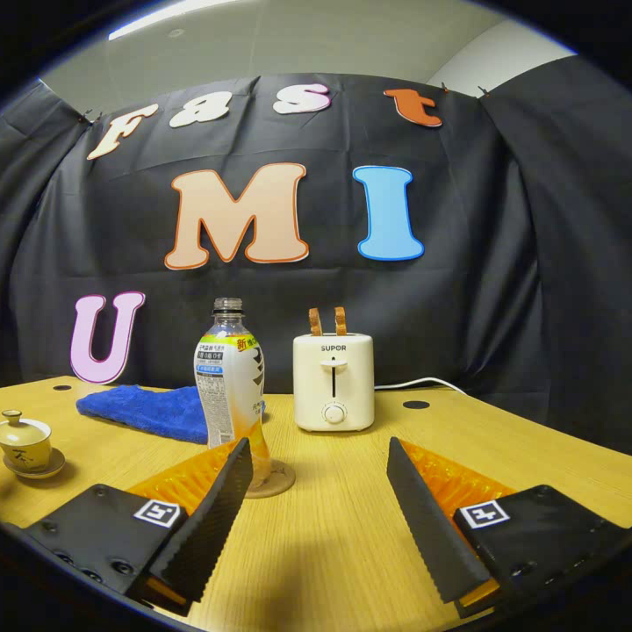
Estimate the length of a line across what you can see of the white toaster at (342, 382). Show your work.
True size ≈ 12.4 cm
Opposite edges: (293, 382), (373, 382)
Size in pixels = 373 - 293 = 80 px
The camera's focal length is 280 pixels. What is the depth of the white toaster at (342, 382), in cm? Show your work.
Distance from the camera = focal length · true size / size in pixels = 280 · 12.4 / 80 = 43.4 cm
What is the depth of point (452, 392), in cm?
65.5
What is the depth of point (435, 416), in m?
0.483
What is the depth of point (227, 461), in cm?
10.6
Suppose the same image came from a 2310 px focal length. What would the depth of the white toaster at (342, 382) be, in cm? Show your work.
Distance from the camera = focal length · true size / size in pixels = 2310 · 12.4 / 80 = 358.1 cm
